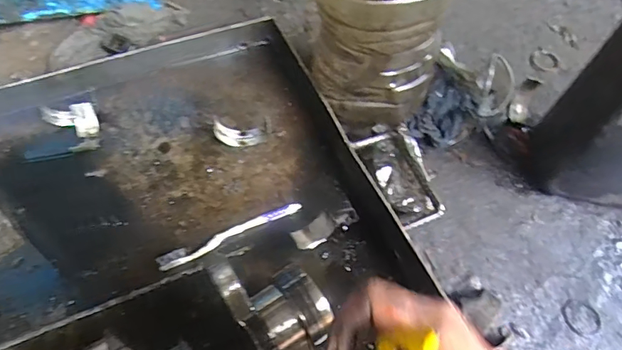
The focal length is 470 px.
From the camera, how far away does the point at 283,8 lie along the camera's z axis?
2.628 ft

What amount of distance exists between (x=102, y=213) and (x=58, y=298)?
11.0cm

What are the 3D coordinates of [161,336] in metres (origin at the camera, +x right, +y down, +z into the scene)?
(-0.159, 0.171, 0.495)

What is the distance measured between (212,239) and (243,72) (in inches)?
11.23

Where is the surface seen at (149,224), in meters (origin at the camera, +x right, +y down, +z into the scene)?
(-0.197, 0.060, 0.563)

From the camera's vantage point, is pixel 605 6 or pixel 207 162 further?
pixel 605 6

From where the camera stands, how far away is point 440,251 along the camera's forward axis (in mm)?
588

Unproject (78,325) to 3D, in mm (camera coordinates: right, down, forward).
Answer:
(-249, 161, 493)

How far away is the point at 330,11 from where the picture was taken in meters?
0.511

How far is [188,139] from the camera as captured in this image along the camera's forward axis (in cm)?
63.1

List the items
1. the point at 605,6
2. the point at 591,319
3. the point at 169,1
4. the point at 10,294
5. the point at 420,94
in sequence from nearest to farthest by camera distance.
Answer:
1. the point at 10,294
2. the point at 591,319
3. the point at 420,94
4. the point at 169,1
5. the point at 605,6

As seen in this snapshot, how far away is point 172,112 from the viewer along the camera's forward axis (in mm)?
653

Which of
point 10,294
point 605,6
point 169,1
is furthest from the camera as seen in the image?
point 605,6

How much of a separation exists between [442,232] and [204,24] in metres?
0.485

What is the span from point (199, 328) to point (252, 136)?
255 mm

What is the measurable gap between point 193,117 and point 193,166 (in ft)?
0.273

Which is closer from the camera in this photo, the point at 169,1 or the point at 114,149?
the point at 114,149

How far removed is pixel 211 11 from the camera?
0.772 meters

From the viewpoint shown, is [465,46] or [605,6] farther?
[605,6]

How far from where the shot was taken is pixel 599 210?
63.9cm

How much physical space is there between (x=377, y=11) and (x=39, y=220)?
458mm

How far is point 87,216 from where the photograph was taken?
0.560 meters

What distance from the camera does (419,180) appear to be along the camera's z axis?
597mm
